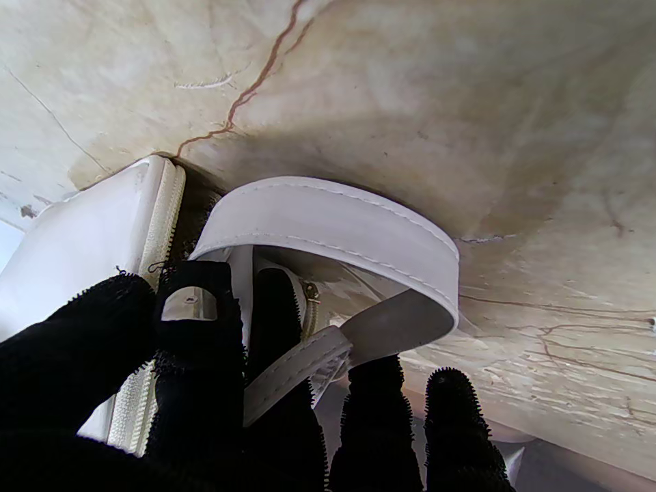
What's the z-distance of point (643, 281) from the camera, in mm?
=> 97mm
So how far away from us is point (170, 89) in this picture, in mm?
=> 97mm
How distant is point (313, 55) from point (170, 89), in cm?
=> 4.7cm
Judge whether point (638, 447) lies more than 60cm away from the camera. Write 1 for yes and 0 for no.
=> 0
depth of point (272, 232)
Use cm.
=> 8.3cm
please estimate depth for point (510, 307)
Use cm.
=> 14.2cm
